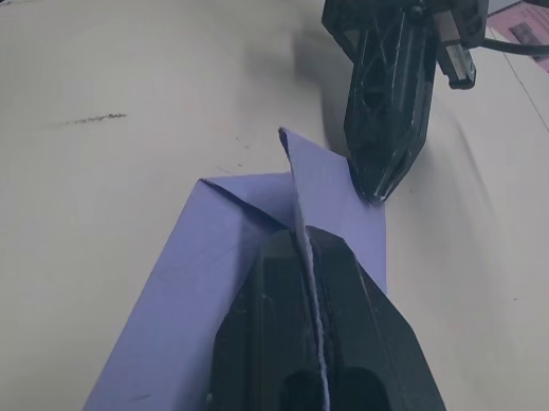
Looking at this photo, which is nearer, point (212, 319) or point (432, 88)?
point (212, 319)

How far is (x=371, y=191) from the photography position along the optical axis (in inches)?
6.01

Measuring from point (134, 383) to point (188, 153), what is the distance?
0.07 metres

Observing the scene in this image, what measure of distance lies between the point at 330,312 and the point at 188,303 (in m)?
0.04

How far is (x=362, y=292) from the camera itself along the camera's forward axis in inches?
2.80

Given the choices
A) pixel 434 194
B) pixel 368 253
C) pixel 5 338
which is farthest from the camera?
pixel 434 194

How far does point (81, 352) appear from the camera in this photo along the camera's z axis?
0.09 metres

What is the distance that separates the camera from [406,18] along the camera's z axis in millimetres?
164

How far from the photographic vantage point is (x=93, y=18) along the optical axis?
0.13 metres

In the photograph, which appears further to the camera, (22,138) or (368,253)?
(368,253)

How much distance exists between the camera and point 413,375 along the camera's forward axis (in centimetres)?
6.1

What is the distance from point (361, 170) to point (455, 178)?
0.10 metres

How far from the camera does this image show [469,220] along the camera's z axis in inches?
8.60

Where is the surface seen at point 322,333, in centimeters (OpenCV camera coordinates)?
(0.7, 2.0, 6.4)

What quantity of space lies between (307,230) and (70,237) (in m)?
0.06

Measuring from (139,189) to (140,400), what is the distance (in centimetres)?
5.5

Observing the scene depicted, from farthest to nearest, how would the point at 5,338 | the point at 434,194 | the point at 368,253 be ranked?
the point at 434,194
the point at 368,253
the point at 5,338

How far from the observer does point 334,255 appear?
80 mm

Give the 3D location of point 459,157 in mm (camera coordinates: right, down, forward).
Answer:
(112, -29, 252)

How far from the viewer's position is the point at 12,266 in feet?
0.29

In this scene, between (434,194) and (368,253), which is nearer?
(368,253)

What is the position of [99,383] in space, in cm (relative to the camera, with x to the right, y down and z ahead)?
(-3.5, 3.6, 8.3)

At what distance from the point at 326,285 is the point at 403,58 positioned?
0.12 meters
